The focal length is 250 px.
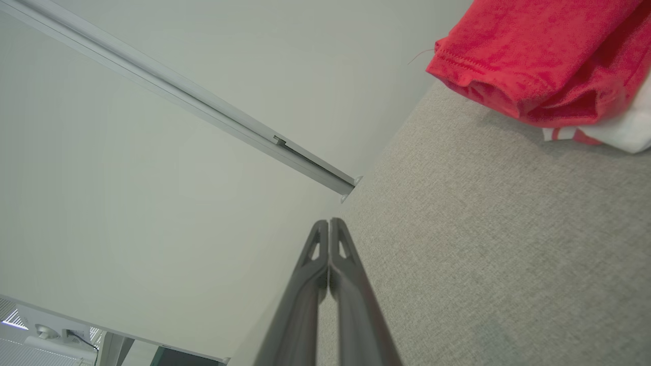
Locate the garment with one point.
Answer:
(544, 55)

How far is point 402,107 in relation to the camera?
623mm

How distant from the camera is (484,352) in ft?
0.441

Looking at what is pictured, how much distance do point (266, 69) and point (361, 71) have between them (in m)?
0.221

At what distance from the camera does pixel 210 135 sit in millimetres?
647

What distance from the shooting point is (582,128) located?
5.44 inches

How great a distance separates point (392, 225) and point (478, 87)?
5.46 inches

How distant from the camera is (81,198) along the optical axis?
0.696 meters

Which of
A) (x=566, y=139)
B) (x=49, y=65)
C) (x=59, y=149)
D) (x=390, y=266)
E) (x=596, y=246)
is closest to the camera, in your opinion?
(x=596, y=246)

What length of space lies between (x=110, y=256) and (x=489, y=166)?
1.026 meters

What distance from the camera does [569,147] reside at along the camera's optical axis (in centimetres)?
14.3

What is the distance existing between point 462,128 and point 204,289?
906 mm

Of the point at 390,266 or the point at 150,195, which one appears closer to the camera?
the point at 390,266

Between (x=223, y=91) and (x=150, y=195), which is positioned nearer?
(x=223, y=91)

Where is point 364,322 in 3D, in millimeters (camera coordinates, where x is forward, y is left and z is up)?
(63, -10, -30)

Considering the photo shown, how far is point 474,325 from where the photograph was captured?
145 mm

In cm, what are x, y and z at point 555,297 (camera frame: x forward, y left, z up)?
(11.9, -11.3, -4.6)

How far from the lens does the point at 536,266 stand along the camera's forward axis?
132 millimetres
